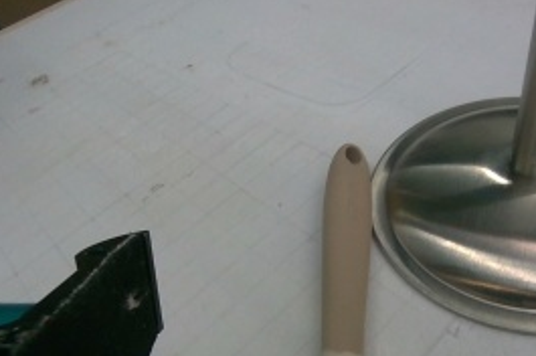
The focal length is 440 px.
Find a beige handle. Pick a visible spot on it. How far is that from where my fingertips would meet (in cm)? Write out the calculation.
Where the fingertips would meet: at (352, 255), depth ≈ 11.2 cm
Beige handle: at (344, 199), depth ≈ 20.5 cm
Ahead = object depth - fingertip depth = 20.5 - 11.2 = 9.3 cm
Right of the fingertips ≈ 0.4 cm
Down from the fingertips ≈ -2.1 cm
Total distance = √(ahead² + right² + down²) = √(9.3² + 0.4² + (-2.1)²) = 9.5 cm
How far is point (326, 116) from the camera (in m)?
0.279
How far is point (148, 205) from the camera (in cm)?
25.5
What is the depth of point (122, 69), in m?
0.384
